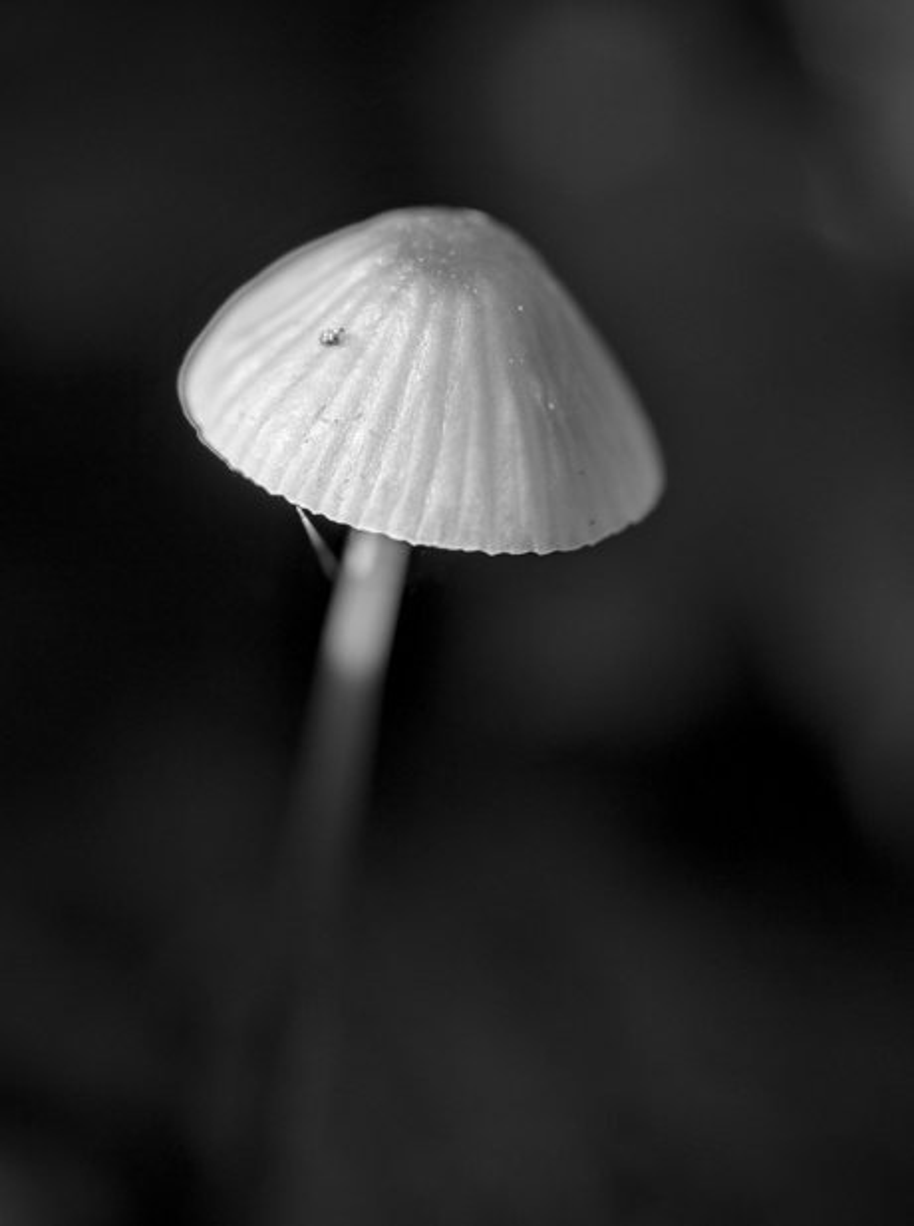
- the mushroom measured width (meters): 0.015
